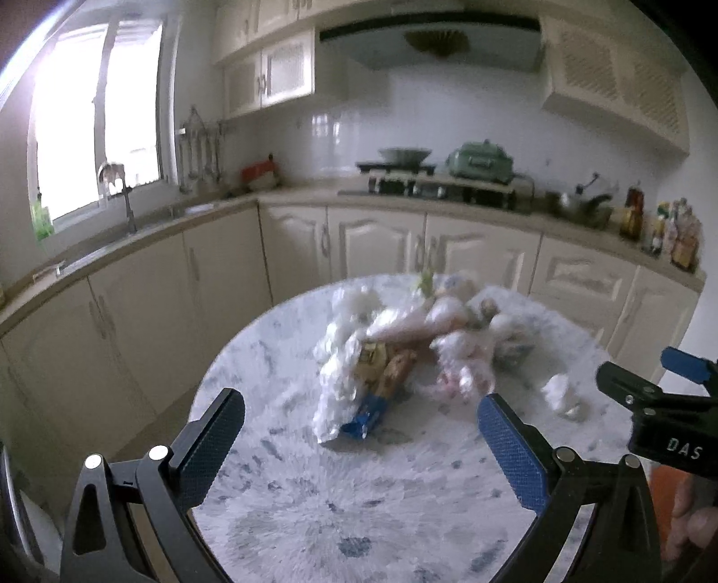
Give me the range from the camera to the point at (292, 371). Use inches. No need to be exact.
12
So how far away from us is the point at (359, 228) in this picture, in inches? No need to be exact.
39
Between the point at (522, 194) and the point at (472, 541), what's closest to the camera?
point at (472, 541)
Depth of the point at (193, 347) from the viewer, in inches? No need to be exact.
40
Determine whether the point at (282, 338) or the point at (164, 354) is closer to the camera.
point at (282, 338)
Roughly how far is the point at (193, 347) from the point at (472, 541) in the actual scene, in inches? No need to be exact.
45
